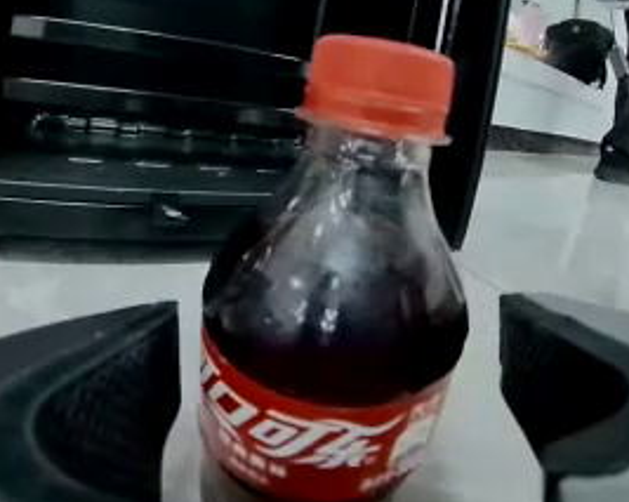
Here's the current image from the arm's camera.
nearer the camera? point 552,1 or point 43,100
=> I'd say point 43,100.
nearer the camera? point 385,95 or point 592,97
=> I'd say point 385,95.
nearer the camera? point 580,137 or point 575,22
=> I'd say point 575,22.
Report the depth value at point 585,12.
=> The camera is 4.8 feet from point 585,12.
